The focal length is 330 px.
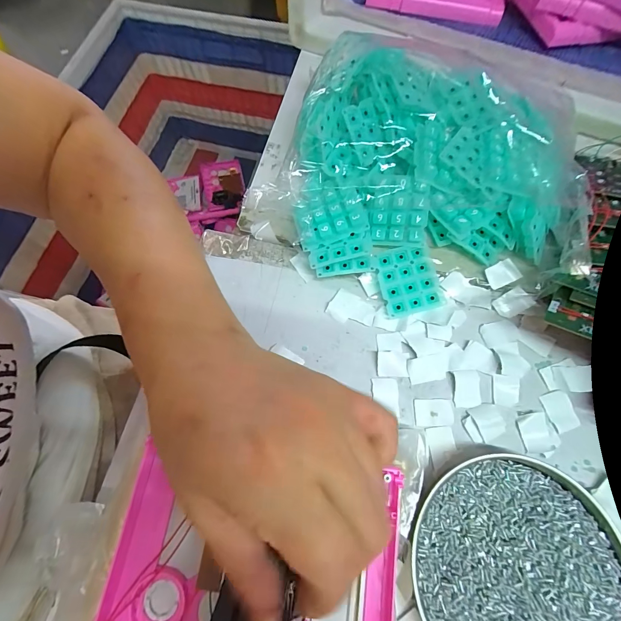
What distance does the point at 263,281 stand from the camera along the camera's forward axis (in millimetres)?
308

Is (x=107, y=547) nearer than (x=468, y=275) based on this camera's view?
Yes

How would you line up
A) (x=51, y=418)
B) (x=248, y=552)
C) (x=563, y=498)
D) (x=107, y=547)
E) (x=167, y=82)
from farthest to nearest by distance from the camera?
(x=167, y=82) → (x=51, y=418) → (x=563, y=498) → (x=107, y=547) → (x=248, y=552)

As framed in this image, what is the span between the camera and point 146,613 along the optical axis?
19.3 cm

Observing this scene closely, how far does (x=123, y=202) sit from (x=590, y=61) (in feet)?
1.67

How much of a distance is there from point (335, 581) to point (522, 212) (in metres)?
0.30

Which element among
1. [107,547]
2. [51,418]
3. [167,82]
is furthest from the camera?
[167,82]

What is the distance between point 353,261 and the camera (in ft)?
0.95

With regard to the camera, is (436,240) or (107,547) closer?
(107,547)

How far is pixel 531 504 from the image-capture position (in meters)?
0.23

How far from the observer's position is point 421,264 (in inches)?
11.44

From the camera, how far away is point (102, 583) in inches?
7.61

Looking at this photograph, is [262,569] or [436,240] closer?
[262,569]

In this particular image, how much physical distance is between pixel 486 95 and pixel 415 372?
25.6 centimetres

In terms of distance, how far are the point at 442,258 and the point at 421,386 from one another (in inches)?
4.65

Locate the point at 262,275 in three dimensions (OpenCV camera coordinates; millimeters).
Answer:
(-45, -33, 310)

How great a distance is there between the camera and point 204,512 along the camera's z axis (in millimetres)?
133

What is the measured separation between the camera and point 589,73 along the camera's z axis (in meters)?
0.36

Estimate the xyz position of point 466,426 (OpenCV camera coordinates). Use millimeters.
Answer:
(122, 90, 258)

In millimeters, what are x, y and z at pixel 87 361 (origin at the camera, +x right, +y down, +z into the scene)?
(-217, 50, 322)

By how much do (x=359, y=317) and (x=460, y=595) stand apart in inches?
7.80

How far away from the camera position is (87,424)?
29.2 cm

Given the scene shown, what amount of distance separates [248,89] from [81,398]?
1.00 meters
